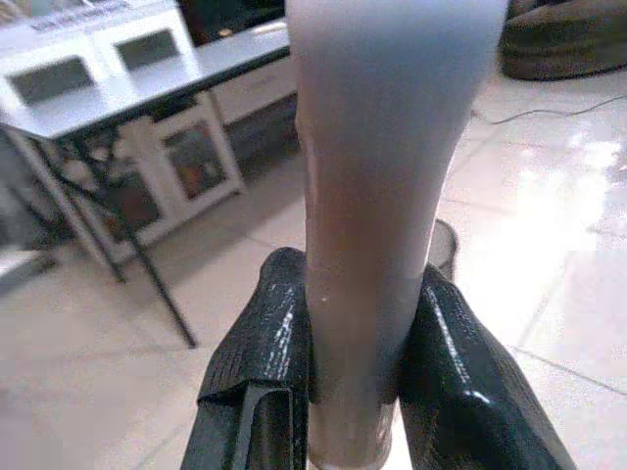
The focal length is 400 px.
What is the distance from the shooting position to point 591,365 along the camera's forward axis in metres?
0.799

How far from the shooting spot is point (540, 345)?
847 millimetres

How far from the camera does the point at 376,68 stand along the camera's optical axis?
5.5 centimetres

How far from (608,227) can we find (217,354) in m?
1.269

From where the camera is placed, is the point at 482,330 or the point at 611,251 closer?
the point at 482,330

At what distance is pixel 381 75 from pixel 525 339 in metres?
0.956

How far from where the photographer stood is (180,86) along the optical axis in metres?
0.877

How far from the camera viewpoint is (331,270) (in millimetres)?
59

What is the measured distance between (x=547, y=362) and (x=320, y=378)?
3.004 ft

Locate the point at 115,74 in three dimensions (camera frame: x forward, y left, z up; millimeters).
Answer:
(1293, 657, 518)

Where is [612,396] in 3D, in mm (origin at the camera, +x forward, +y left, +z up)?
(754, -558, -306)

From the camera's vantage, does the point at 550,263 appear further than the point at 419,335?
Yes

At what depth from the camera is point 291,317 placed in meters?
0.064

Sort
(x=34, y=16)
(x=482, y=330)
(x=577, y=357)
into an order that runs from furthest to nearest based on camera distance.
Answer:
(x=34, y=16) > (x=577, y=357) > (x=482, y=330)

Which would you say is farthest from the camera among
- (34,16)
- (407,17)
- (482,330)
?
(34,16)

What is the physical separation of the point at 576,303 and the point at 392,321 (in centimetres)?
103.0

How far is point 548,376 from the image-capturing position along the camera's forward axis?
80.0 cm

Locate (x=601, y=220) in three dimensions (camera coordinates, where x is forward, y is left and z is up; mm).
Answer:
(1085, -772, 36)

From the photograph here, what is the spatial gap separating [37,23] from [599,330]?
1.665m

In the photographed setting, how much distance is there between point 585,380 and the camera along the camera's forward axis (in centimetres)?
78.2

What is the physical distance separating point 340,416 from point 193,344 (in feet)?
3.515

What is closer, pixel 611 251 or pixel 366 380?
pixel 366 380

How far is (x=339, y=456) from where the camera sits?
87mm
